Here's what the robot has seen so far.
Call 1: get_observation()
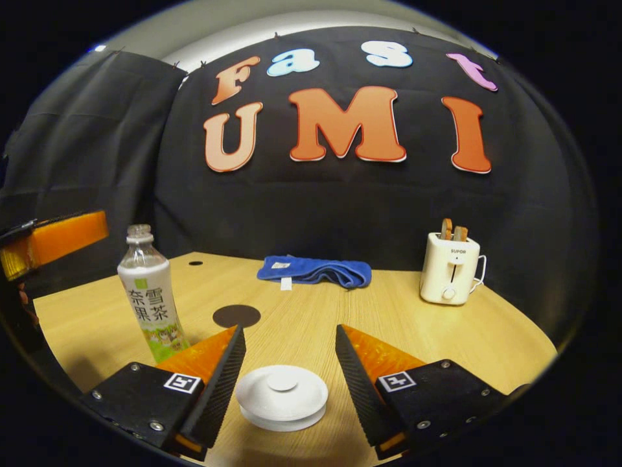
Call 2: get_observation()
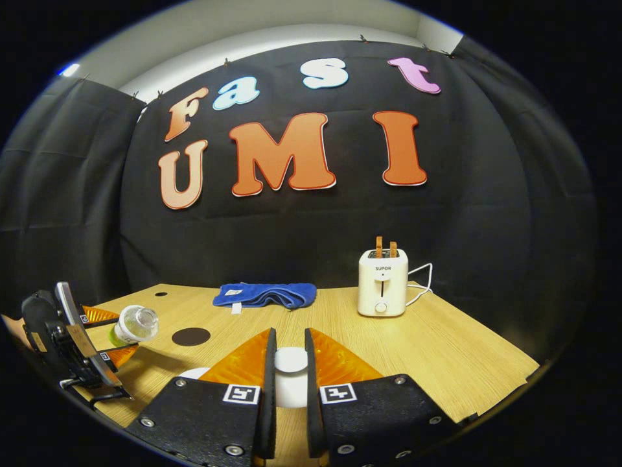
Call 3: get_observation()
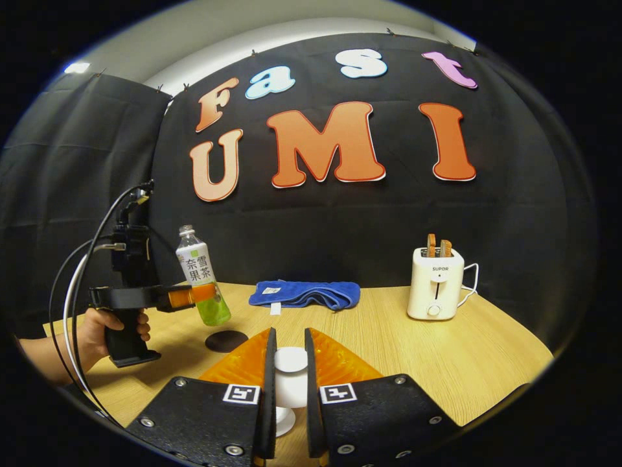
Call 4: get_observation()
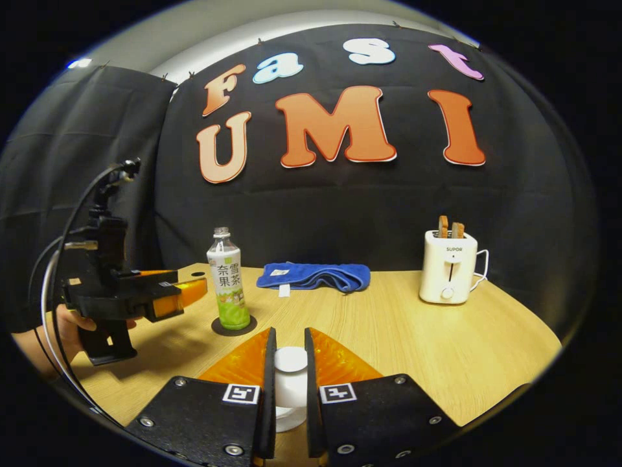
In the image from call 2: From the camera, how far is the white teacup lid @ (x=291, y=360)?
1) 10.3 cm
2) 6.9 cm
1
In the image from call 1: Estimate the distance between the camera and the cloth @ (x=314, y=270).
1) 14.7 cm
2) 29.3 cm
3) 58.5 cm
3
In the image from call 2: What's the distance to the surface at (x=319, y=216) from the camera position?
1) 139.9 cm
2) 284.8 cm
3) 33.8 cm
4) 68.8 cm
4
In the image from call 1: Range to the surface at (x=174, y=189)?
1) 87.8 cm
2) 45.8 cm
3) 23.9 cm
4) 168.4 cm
1
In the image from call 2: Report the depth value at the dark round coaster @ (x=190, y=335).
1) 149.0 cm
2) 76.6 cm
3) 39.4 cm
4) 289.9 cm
3
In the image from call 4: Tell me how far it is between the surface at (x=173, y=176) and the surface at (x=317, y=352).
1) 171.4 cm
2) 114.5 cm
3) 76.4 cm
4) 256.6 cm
2
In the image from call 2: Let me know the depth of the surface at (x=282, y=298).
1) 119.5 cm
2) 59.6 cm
2
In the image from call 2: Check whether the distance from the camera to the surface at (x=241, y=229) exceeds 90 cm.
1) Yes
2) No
2
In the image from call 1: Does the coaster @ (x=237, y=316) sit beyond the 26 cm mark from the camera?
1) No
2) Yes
2
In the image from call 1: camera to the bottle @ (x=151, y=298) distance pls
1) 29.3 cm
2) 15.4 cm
2
